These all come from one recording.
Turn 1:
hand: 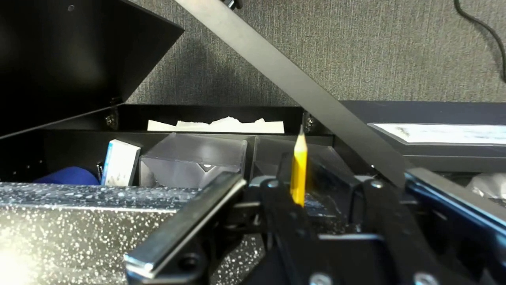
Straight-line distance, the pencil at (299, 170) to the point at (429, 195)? around 5.4 centimeters
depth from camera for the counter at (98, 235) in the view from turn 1 around 19.2 centimeters
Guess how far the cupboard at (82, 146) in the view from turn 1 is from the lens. around 59.3 centimeters
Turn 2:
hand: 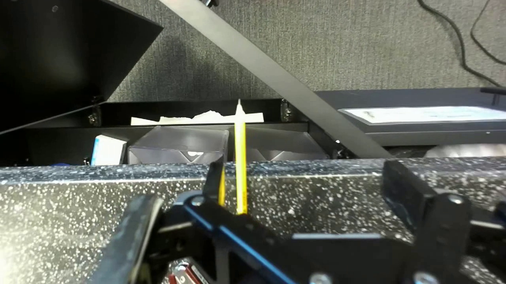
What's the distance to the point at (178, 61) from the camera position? around 103.2 centimeters
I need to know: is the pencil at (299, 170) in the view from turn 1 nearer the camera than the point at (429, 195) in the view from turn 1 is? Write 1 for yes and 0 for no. 0
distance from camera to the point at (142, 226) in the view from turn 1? around 18.9 centimeters
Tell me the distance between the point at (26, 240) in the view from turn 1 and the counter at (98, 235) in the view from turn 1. around 5.1 centimeters
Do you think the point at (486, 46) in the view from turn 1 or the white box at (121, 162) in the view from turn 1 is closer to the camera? the white box at (121, 162) in the view from turn 1
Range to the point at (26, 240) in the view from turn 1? around 19.7 centimeters
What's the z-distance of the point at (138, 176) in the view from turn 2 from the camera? around 22.4 centimeters
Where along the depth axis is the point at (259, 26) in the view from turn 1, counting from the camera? around 93.5 centimeters
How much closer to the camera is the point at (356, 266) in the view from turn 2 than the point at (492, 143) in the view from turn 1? 33.1 centimeters
